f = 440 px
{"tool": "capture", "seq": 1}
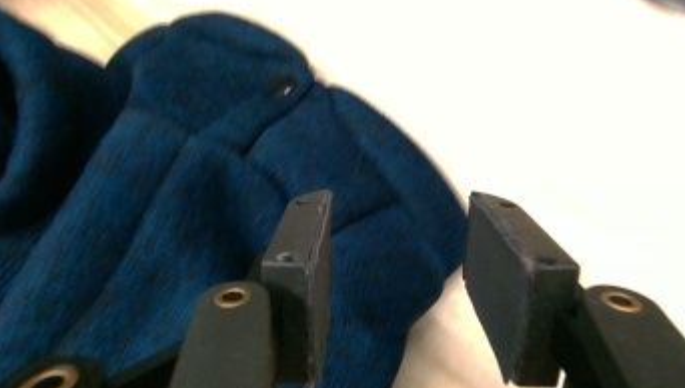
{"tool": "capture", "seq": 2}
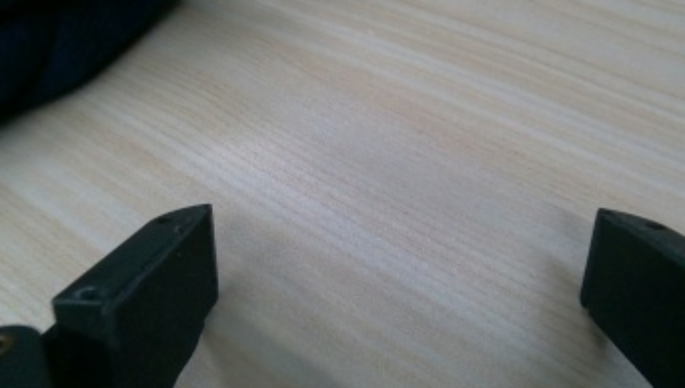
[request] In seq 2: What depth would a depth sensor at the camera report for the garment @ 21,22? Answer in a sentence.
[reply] That's 11.8 centimetres.
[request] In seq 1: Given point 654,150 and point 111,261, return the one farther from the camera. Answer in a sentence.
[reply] The more distant is point 654,150.
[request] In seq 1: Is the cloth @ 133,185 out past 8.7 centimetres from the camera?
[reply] Yep
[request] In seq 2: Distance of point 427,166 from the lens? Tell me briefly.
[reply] Estimated at 11.8 centimetres.
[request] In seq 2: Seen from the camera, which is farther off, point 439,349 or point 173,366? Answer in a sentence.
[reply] Point 439,349 is further.
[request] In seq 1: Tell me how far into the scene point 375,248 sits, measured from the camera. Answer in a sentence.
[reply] It's roughly 12.7 centimetres from the lens.
